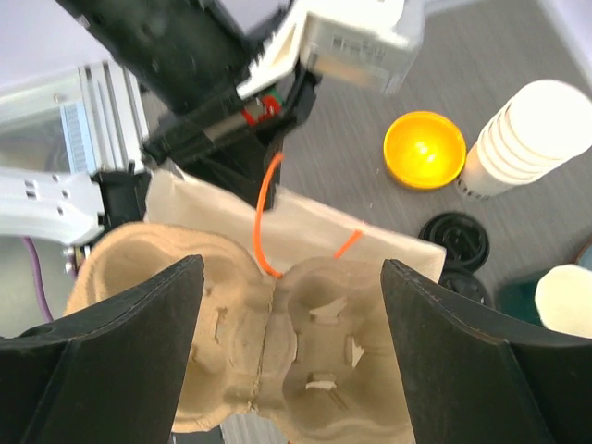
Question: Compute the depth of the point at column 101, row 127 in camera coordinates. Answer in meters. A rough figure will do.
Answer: 0.57 m.

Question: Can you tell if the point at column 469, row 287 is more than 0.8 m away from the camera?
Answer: No.

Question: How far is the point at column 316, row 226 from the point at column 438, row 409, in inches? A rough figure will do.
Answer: 8 in.

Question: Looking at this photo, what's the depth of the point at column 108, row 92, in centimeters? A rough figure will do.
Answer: 59 cm.

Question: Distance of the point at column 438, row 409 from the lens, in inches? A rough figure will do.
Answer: 3 in.

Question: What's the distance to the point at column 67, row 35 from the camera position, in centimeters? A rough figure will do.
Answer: 53 cm.

